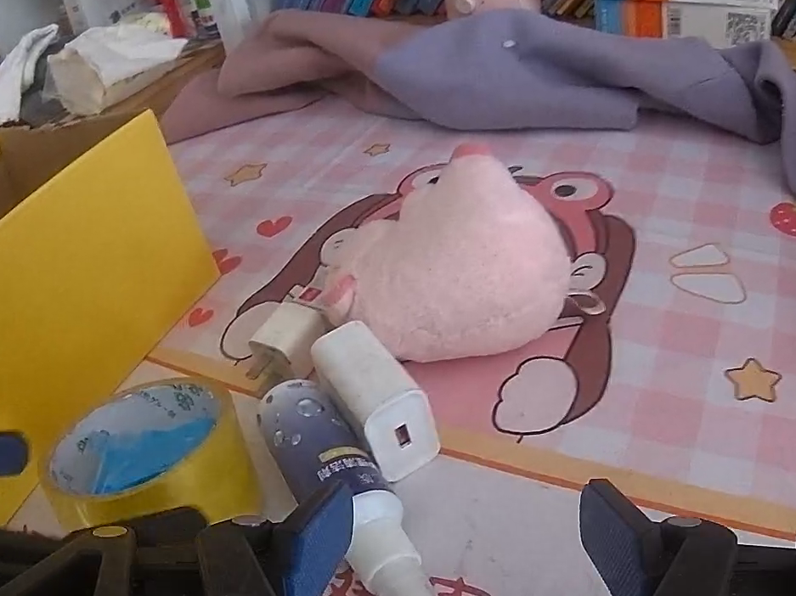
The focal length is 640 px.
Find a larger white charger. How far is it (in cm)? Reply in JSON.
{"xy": [371, 387], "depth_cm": 23.4}
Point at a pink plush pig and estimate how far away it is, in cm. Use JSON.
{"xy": [471, 272], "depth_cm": 25.3}
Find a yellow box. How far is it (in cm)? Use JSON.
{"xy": [26, 277], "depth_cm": 25.1}
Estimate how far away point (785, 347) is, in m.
0.270
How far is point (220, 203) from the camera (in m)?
0.454
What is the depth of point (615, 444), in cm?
25.0
